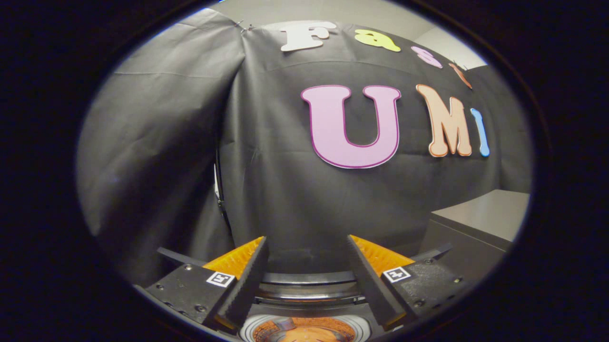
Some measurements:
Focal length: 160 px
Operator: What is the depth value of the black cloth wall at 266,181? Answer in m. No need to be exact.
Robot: 0.35 m
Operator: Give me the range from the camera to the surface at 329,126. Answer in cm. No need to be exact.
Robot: 33 cm
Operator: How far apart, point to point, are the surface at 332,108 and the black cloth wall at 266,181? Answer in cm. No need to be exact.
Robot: 25 cm
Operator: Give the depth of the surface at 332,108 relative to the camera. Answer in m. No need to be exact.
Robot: 0.33 m
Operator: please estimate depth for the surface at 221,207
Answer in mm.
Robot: 361 mm
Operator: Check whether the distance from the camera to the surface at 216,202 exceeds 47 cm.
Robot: no
